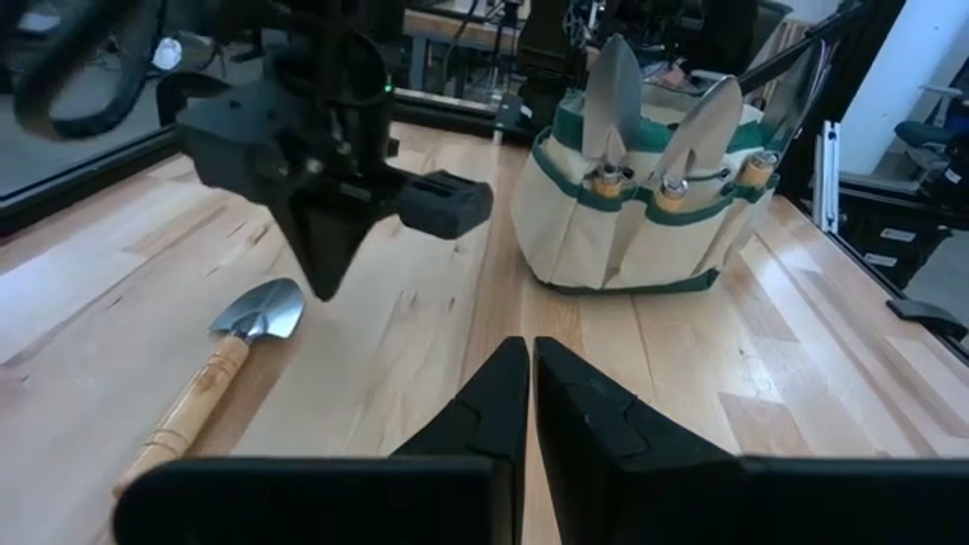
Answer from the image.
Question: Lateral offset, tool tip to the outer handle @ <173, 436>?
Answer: 15.9 centimetres left

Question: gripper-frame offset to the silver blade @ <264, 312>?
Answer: 15.5 centimetres left, 7.3 centimetres down, 19.0 centimetres forward

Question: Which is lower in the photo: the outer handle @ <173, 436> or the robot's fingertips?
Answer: The outer handle @ <173, 436>

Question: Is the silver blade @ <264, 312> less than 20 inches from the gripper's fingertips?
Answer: Yes

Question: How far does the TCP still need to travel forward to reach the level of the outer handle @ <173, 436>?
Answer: 9.3 centimetres

